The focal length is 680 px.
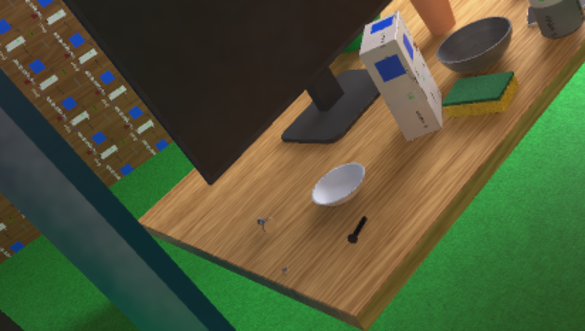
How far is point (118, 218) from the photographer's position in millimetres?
622

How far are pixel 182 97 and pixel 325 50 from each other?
30.8 cm

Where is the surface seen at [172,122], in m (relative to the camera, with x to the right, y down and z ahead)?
(-0.183, -0.065, 1.075)

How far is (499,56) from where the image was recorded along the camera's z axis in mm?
1067

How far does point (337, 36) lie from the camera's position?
4.170 ft

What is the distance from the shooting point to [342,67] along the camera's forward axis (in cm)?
143.6

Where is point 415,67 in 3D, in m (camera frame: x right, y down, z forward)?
(0.185, -0.148, 1.009)

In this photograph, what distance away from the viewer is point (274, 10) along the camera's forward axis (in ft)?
3.880

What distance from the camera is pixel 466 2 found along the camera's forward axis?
4.465ft

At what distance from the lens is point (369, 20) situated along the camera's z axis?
1.321 metres

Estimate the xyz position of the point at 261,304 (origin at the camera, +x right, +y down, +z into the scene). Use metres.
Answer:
(-0.096, 0.448, 2.184)

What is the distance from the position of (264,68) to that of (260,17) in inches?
3.36

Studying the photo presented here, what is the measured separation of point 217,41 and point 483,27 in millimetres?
453

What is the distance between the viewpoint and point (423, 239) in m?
0.855

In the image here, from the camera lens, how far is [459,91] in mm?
1032
